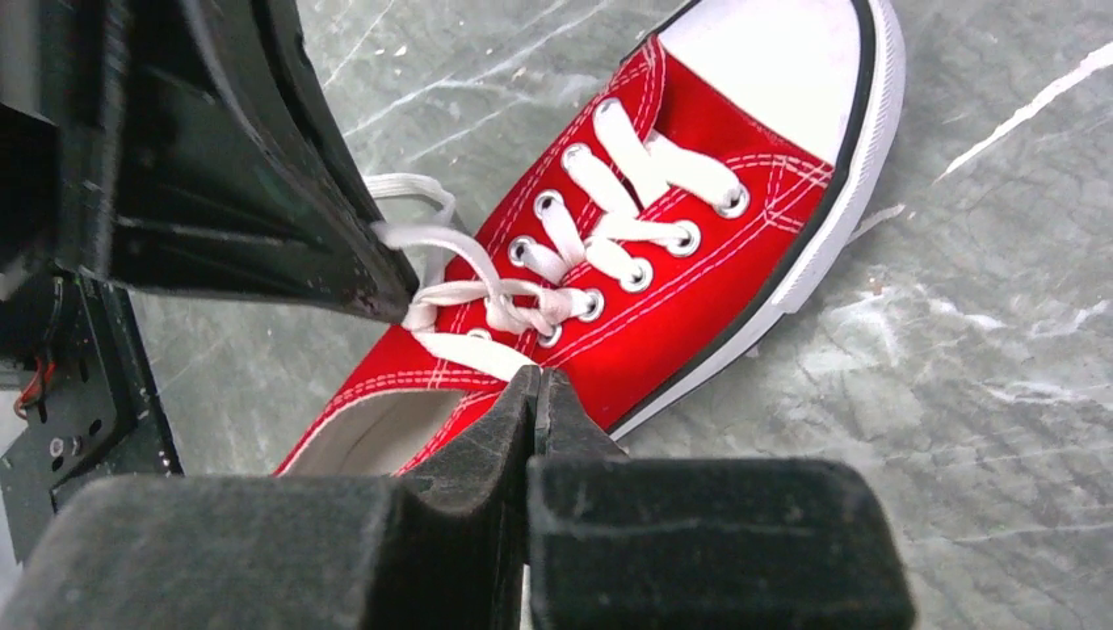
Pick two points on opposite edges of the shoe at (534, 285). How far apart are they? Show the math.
True size ≈ 18.4 cm
Edge pixels: (336, 395), (903, 83)
Apparent size = √((903 - 336)² + (395 - 83)²) = 647 px
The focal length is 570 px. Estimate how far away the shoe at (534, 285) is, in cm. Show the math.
Depth = focal length · true size / apparent size = 570 · 18.4 / 647 = 16.2 cm
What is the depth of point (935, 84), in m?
0.175
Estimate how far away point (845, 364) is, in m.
0.173
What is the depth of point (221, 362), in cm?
28.1
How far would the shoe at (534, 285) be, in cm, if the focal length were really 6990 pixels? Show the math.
Depth = focal length · true size / apparent size = 6990 · 18.4 / 647 = 198.8 cm
